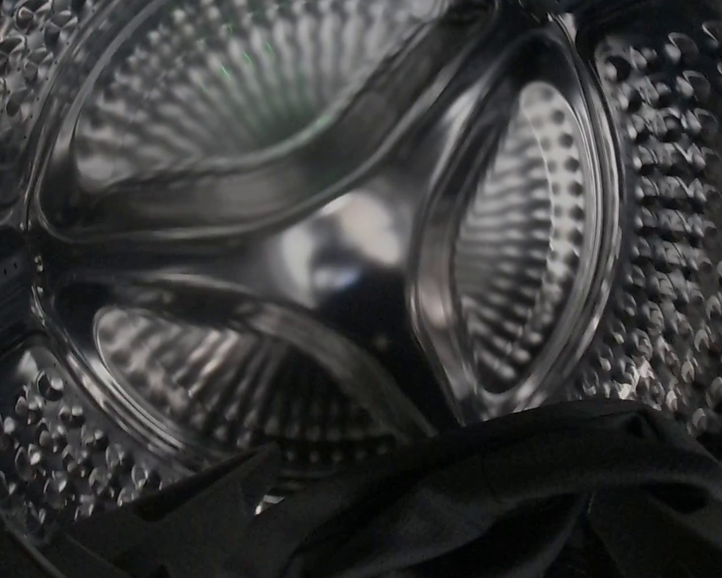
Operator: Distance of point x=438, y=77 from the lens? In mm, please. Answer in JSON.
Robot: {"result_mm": 170}
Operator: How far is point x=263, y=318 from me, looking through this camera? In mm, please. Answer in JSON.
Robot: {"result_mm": 202}
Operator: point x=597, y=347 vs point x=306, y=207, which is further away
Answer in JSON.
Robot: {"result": "point x=597, y=347"}
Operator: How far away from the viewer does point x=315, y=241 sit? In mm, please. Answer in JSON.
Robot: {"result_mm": 181}
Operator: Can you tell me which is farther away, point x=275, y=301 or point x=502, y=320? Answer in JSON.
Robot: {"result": "point x=502, y=320"}
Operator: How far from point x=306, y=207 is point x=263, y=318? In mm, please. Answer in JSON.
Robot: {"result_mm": 81}
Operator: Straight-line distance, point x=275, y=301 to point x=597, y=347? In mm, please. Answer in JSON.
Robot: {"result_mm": 289}
